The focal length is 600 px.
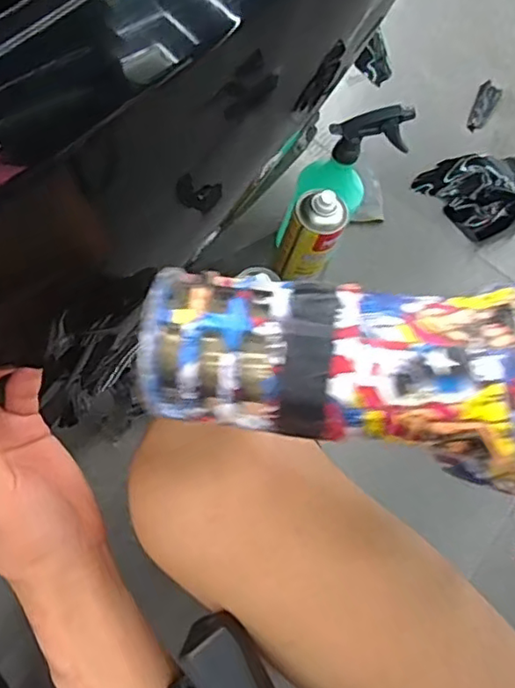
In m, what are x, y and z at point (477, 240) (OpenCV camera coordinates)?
(0.363, -0.178, 1.052)

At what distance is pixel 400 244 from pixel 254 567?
81.9 cm

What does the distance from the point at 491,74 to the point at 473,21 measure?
0.429ft

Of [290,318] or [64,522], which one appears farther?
[64,522]

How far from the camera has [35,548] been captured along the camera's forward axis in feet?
0.975

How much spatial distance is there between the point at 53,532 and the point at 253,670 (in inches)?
4.85

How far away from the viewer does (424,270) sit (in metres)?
1.061

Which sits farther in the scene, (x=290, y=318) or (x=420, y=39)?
(x=420, y=39)

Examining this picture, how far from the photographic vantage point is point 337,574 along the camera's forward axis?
0.326m

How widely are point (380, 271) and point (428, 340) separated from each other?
33.77 inches

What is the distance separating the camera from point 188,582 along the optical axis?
327 mm

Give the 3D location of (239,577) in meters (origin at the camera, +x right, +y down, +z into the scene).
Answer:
(-0.011, 0.115, 0.317)

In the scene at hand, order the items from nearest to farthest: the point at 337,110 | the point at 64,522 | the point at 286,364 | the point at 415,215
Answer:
the point at 286,364 < the point at 64,522 < the point at 415,215 < the point at 337,110

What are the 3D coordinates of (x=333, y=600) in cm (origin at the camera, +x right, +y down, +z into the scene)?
(3.7, 12.9, 32.9)

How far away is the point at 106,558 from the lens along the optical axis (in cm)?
34.0

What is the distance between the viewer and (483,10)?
48.68 inches

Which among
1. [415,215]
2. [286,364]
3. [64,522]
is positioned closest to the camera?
[286,364]

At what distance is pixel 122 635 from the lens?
323 mm

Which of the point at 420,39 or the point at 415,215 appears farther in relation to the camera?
the point at 420,39

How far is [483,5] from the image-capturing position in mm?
1240

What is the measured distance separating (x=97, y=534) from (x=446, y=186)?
2.976ft

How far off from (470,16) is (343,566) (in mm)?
1249

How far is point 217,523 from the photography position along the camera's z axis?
310 millimetres
